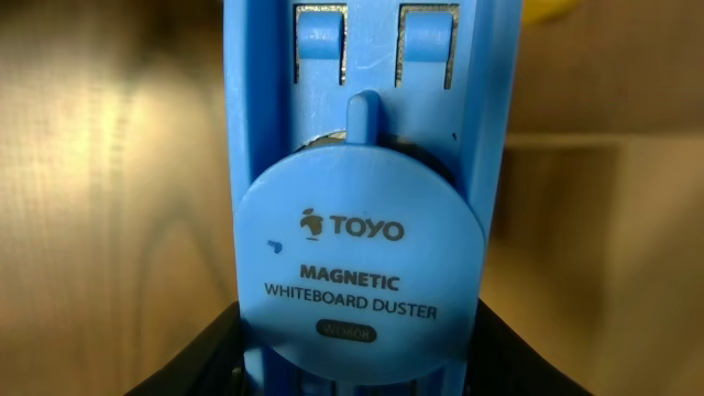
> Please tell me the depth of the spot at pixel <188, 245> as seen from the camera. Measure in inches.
~9.9 in
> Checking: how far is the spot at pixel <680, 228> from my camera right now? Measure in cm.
~28.9 cm
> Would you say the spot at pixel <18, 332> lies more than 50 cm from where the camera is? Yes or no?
no
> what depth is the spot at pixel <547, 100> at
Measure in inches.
~10.0 in
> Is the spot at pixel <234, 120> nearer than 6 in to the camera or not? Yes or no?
yes
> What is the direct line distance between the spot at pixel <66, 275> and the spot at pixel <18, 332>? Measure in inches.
~2.2 in
